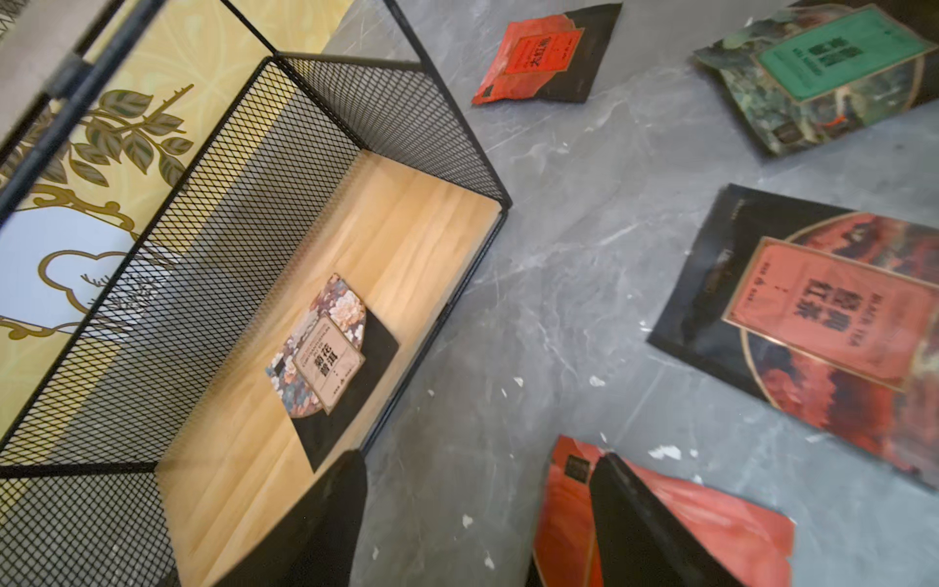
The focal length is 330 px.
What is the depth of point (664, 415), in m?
0.14
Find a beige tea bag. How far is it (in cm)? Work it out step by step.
Location: (325, 352)
Opposite edges: (306, 381), (350, 342)
Size in pixels = sqrt((350 - 306)**2 + (381 - 342)**2) = 59 px
True size ~ 3.8 cm
Distance = focal length * true size / size in pixels = 330 * 3.8 / 59 = 21.3 cm
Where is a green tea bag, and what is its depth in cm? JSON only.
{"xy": [813, 76], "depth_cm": 14.9}
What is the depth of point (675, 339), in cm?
14.1
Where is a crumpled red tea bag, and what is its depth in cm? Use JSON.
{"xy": [712, 523], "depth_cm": 11.5}
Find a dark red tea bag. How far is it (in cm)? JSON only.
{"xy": [823, 325], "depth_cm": 12.0}
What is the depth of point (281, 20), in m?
0.43
